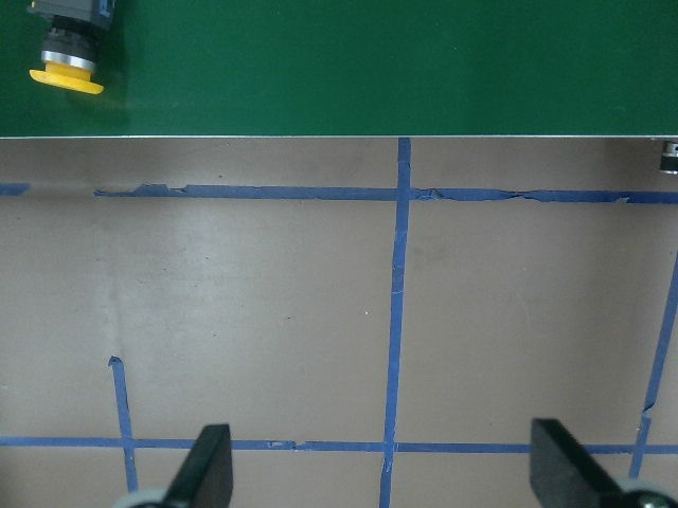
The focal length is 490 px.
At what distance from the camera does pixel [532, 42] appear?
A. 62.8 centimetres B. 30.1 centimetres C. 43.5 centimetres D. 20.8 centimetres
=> B.
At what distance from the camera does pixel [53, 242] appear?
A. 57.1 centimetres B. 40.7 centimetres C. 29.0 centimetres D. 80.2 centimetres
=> B.
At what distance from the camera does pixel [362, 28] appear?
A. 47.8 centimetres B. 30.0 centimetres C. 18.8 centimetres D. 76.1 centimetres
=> B.
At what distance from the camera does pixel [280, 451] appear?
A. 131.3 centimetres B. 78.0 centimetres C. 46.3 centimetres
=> C.
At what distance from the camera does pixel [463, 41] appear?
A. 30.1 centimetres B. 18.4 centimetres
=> A.
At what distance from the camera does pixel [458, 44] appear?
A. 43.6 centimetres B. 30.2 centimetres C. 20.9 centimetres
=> B.
